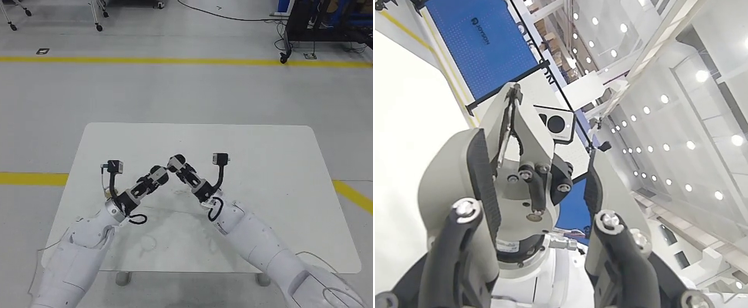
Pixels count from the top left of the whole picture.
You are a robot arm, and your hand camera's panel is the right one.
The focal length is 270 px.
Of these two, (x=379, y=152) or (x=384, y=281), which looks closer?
(x=384, y=281)

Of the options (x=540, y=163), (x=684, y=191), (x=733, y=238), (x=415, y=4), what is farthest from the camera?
(x=684, y=191)

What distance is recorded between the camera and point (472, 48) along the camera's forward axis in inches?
127.97

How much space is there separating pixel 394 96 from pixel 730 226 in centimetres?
728.5

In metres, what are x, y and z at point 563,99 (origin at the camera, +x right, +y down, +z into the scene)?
(0.027, -0.685, 3.359)

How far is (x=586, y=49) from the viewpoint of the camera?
7.390m

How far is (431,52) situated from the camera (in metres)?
2.970

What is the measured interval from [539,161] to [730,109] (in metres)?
5.585

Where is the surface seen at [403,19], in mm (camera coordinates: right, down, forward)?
(-1599, -1369, 2599)

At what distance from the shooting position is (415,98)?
0.499 m

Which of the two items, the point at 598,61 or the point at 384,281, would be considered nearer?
the point at 384,281

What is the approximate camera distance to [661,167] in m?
7.691

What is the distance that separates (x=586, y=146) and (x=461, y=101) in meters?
1.655

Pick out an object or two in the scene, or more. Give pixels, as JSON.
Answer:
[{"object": "key", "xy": [507, 126]}]

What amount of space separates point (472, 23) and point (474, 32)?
12.2 centimetres

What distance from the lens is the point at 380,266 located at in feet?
0.818

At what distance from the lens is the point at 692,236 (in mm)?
6516

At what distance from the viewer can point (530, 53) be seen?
3265 millimetres
